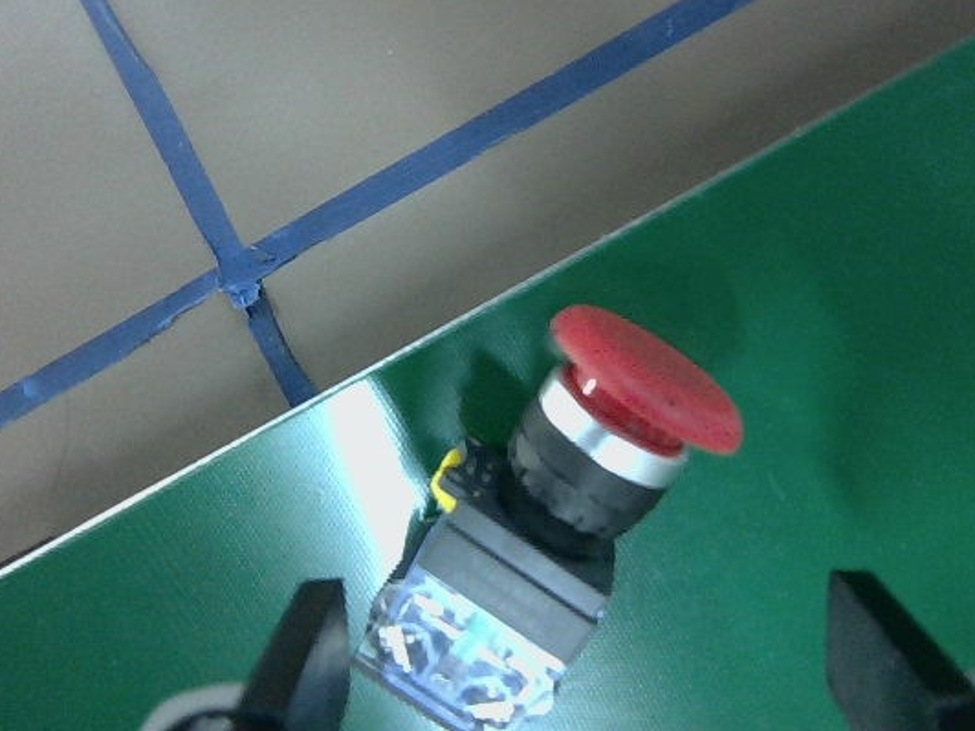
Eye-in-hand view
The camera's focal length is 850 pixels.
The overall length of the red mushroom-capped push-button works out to 3.9 centimetres.
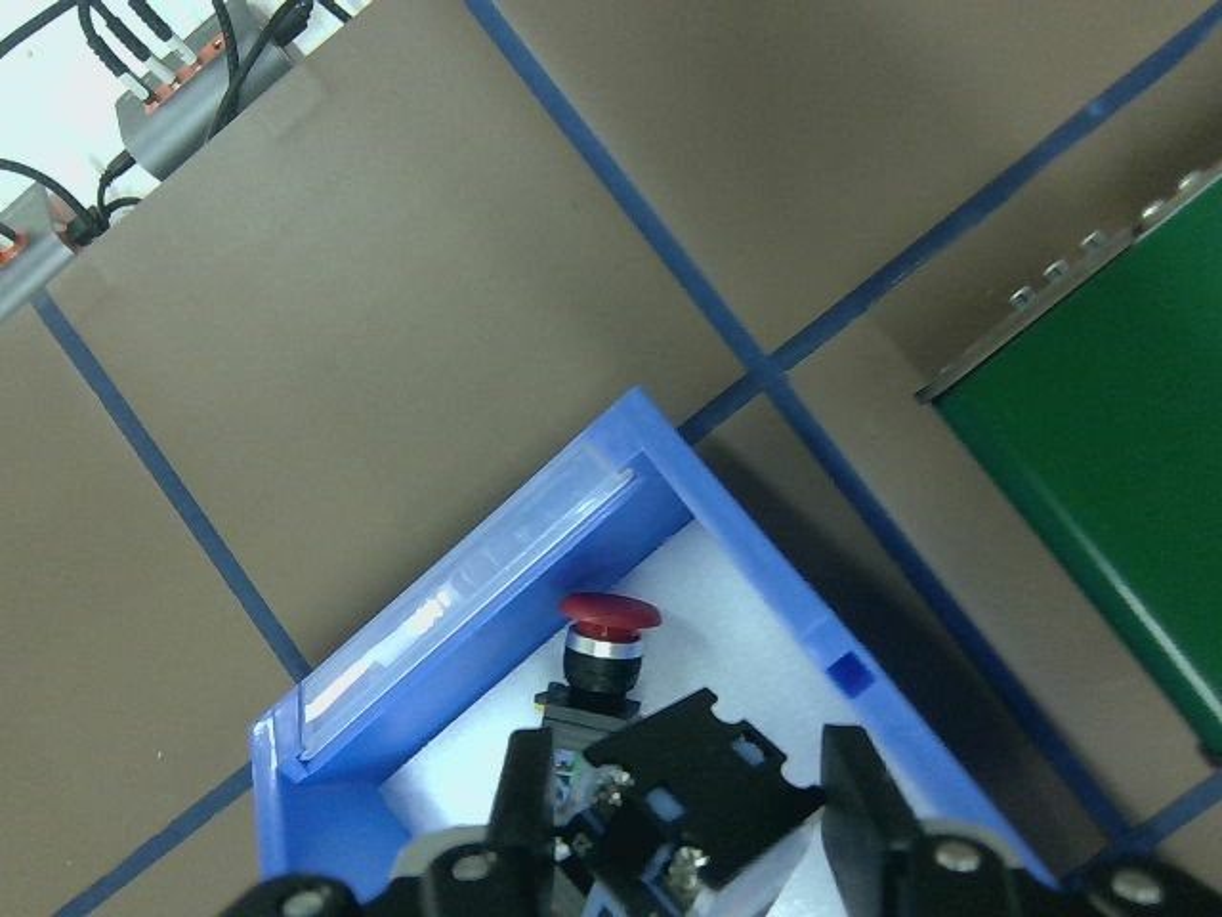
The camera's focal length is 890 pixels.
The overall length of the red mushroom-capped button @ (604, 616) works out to 3.6 centimetres.
